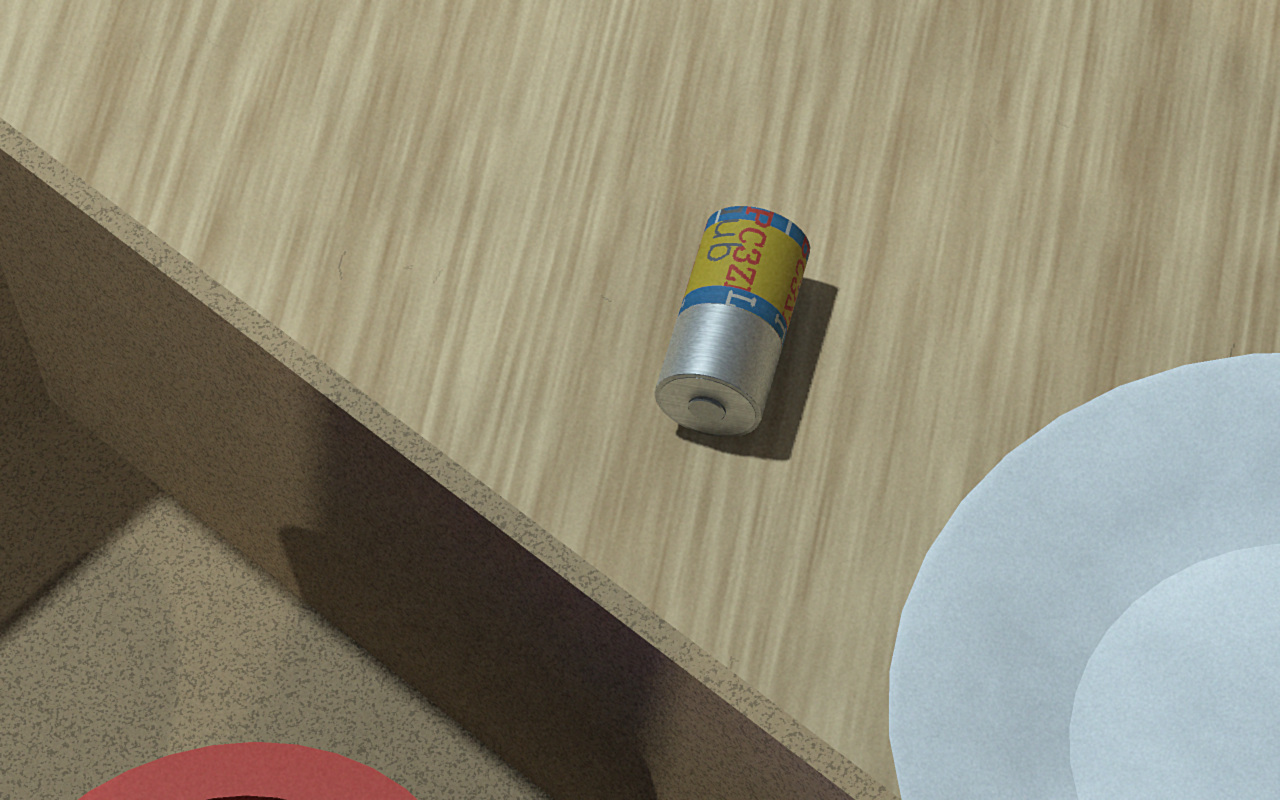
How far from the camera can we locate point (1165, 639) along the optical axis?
976 millimetres

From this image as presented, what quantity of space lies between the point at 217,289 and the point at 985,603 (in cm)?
19.1

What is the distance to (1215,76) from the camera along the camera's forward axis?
3.504 feet

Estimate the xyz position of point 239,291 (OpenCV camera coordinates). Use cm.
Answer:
(-9.9, -2.7, 105.8)

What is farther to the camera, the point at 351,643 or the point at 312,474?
the point at 351,643

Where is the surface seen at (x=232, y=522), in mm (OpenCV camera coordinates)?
(-95, 29, 1001)

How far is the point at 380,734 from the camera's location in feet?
3.217

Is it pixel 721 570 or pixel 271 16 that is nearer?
pixel 721 570

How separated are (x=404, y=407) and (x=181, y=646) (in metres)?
0.083

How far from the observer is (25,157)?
934 millimetres

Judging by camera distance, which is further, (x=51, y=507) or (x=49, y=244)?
(x=51, y=507)

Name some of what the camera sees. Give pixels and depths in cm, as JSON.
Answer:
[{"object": "battery", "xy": [733, 321], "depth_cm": 100.9}]

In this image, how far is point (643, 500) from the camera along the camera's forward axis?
101.4 centimetres

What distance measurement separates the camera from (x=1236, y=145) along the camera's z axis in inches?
41.56

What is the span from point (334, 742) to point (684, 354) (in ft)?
0.401

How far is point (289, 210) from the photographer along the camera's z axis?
42.15 inches

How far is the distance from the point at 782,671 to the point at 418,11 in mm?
219

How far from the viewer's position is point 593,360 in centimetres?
103.7
